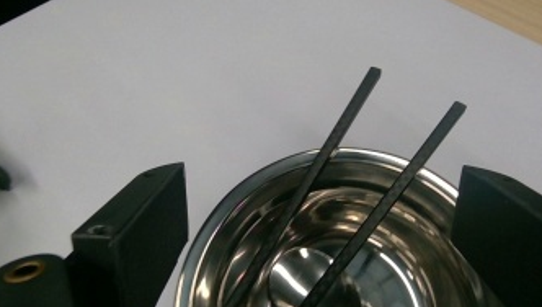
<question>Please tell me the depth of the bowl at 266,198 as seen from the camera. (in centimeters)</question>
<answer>The camera is 17.3 cm from the bowl at 266,198.</answer>
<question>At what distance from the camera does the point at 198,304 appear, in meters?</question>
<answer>Its depth is about 0.146 m.</answer>
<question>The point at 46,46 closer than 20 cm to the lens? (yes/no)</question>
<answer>no</answer>
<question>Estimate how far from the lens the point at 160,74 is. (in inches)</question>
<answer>Around 11.2 in.</answer>
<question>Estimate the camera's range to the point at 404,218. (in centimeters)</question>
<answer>Estimated at 17.4 cm.</answer>
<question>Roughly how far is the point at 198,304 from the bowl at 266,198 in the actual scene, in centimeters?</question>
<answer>Straight line: 5.6 cm.</answer>
